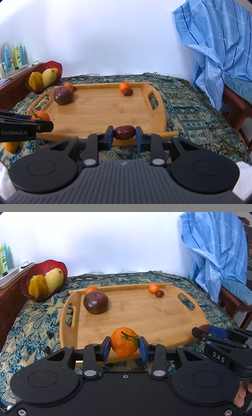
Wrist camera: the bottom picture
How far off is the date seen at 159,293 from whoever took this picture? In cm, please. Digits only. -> 36.3
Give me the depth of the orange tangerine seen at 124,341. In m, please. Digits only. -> 0.129
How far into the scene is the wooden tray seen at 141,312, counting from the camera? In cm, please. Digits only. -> 30.9
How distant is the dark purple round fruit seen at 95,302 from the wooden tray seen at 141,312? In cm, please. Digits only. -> 12.2
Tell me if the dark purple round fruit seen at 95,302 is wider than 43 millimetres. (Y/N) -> Y
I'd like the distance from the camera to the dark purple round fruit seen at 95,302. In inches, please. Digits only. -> 10.9
